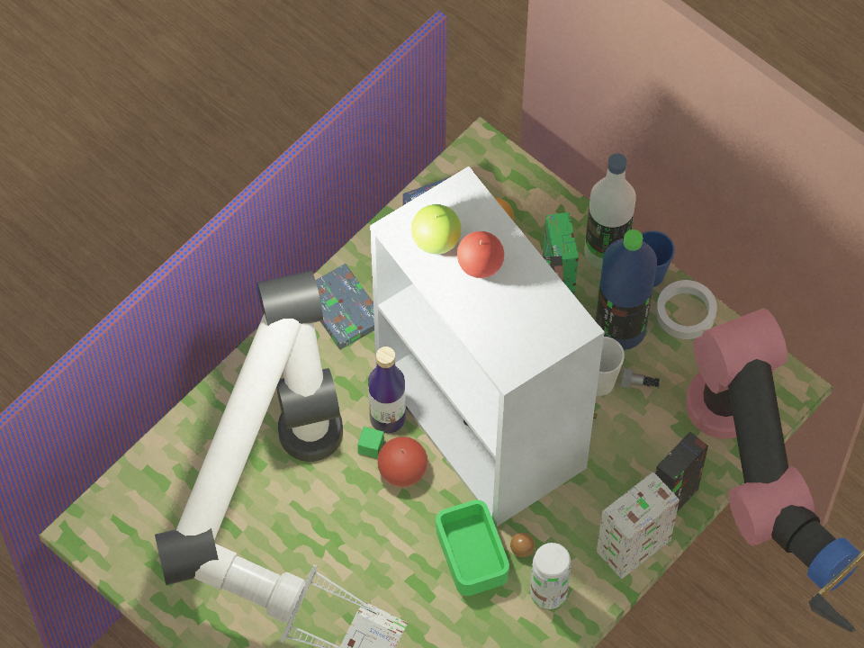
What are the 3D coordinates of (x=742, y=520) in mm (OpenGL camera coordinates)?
(485, -307, -4096)

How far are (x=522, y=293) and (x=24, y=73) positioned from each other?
6.834 feet

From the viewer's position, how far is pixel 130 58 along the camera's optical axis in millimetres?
5706

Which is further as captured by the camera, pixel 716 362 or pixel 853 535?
pixel 853 535

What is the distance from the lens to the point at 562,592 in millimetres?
4180

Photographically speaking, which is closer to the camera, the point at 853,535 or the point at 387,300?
the point at 387,300

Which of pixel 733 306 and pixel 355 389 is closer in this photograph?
pixel 355 389

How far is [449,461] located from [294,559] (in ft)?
0.998

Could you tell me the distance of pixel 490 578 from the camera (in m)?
4.208

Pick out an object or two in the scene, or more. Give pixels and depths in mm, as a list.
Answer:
- bottle [386, 393]: 4249 mm

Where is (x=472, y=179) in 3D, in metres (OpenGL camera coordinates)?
(0.063, 0.222, -4.031)

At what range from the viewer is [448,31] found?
5740mm

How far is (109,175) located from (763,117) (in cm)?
180.5

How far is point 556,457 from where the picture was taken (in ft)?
13.831

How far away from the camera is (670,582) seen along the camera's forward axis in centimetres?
514.6

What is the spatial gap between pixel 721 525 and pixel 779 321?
64.5cm

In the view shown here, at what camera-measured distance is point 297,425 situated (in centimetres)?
424.3

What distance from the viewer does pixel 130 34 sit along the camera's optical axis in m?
5.734
